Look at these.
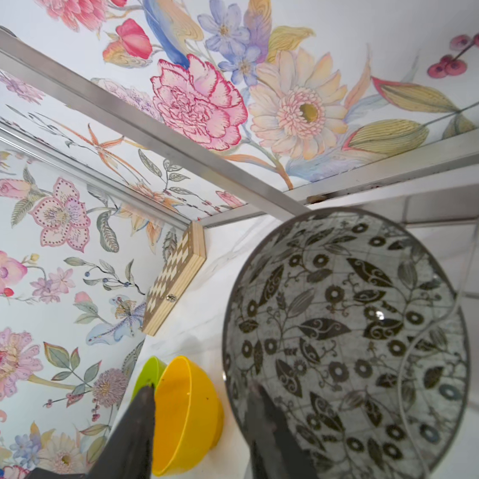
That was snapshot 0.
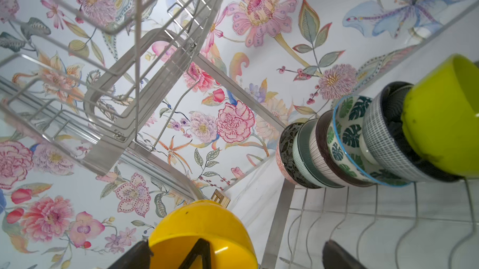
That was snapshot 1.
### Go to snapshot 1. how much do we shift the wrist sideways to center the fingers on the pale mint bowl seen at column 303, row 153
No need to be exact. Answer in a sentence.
Lining my fingers up with the pale mint bowl seen at column 303, row 153 takes a sideways move of 11 centimetres to the right.

